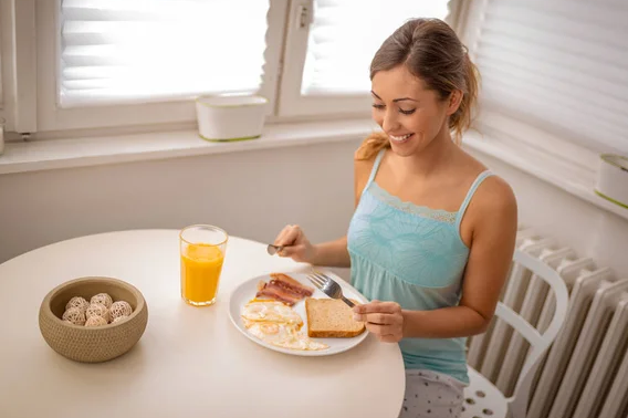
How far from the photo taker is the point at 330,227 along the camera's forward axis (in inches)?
88.5

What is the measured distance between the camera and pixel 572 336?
73.8 inches

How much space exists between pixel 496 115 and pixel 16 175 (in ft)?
5.09

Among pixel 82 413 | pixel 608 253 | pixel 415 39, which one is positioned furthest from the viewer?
pixel 608 253

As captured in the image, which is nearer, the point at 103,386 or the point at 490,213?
the point at 103,386

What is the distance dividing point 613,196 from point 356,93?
2.79 feet

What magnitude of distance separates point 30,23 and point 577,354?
1.64m

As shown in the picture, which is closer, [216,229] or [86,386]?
[86,386]

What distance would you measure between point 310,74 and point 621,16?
90 centimetres

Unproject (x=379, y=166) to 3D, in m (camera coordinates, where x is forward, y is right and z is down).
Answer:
(1.49, 0.15, -0.10)

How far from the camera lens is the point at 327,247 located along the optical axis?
148 cm

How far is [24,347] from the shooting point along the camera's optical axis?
106 cm

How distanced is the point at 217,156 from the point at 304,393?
0.95m

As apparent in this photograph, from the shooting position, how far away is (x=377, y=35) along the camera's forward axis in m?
2.11

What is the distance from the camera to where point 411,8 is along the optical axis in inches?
85.2

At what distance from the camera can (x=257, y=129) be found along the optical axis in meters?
1.85

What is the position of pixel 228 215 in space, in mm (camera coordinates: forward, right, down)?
(1956, -257, 18)

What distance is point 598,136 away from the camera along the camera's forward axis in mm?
1922

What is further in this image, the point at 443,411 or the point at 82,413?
the point at 443,411

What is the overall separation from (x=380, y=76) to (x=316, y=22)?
749mm

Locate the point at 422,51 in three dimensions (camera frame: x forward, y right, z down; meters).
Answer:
(1.23, 0.20, -0.30)

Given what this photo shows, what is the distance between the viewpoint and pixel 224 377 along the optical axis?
1.06m

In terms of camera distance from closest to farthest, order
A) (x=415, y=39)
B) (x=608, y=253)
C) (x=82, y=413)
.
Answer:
1. (x=82, y=413)
2. (x=415, y=39)
3. (x=608, y=253)
